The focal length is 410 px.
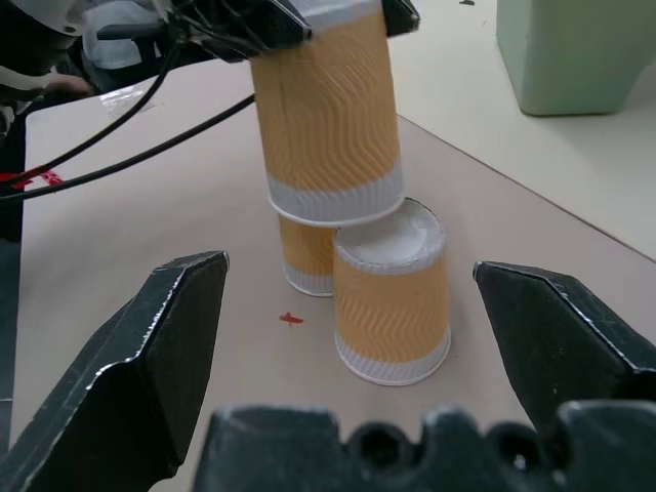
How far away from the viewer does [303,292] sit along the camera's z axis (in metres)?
0.277

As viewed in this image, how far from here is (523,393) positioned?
0.265 feet

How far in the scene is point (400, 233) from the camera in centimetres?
19.7

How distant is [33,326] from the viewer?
0.288 meters

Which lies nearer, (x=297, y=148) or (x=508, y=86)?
(x=297, y=148)

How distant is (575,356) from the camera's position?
6.6cm

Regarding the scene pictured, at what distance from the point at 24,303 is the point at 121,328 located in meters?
0.317

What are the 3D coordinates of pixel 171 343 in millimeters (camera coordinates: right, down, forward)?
(-24, 16, 64)

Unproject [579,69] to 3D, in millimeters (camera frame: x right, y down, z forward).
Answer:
(233, -160, 361)

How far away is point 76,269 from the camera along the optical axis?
0.329 m

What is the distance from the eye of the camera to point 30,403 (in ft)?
0.789

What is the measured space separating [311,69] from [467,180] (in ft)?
0.786

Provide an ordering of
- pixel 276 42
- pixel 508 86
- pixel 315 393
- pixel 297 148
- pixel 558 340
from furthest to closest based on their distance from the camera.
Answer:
1. pixel 508 86
2. pixel 315 393
3. pixel 297 148
4. pixel 276 42
5. pixel 558 340

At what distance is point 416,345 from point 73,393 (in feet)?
0.570

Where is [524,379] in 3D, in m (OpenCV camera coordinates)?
(0.041, 0.027, 0.080)

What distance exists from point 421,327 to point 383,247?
0.044 m

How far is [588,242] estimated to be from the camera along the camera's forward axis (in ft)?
0.930

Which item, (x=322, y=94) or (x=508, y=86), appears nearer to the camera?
(x=322, y=94)

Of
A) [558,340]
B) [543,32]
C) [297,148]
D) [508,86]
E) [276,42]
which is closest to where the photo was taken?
[558,340]

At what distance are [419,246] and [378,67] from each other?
0.265ft

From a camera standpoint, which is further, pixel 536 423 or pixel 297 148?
pixel 297 148

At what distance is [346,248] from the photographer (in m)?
0.196
